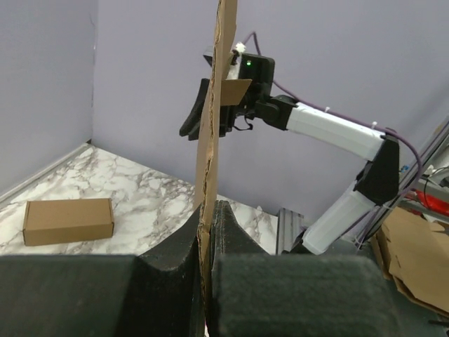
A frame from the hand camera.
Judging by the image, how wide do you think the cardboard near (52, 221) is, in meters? 0.101 m
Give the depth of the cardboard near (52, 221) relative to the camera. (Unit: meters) 0.615 m
